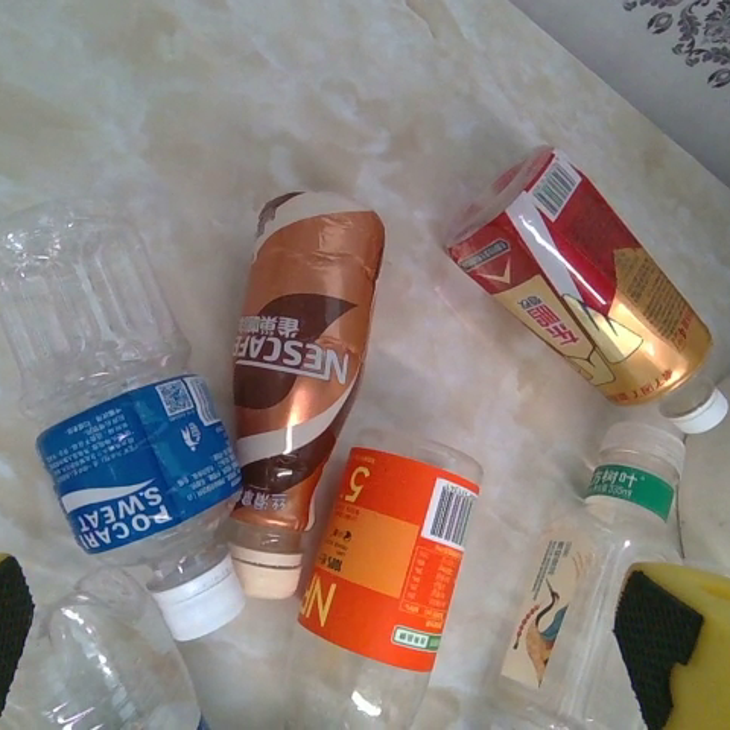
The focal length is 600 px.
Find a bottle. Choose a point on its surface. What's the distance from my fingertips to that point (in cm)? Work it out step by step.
Where the fingertips would meet: pixel (321, 588), depth ≈ 9.4 cm
Bottle: pixel (133, 444), depth ≈ 19.7 cm
Ahead = object depth - fingertip depth = 19.7 - 9.4 = 10.3 cm
Right of the fingertips ≈ -6.1 cm
Down from the fingertips ≈ -1.0 cm
Straight-line distance = √(ahead² + right² + down²) = √(10.3² + (-6.1)² + (-1.0)²) = 12.0 cm
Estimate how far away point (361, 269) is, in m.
0.245
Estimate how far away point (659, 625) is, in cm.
8.3
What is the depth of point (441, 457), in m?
0.240
